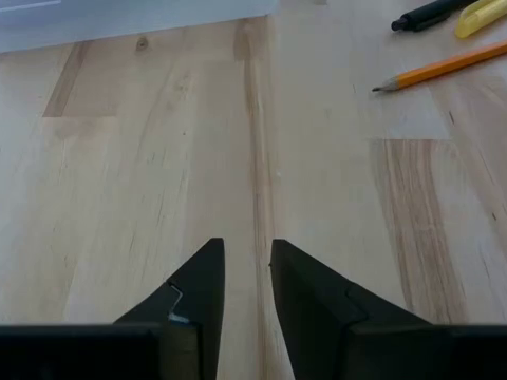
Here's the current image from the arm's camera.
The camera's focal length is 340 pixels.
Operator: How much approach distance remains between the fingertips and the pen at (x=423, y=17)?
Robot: About 15.3 centimeters
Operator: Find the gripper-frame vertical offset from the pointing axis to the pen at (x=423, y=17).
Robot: Up 8.8 centimeters
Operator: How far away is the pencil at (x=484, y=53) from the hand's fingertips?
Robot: About 20.8 centimeters
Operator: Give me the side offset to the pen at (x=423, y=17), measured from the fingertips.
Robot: Right 12.5 centimeters
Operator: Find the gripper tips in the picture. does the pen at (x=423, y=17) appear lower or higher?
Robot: Higher
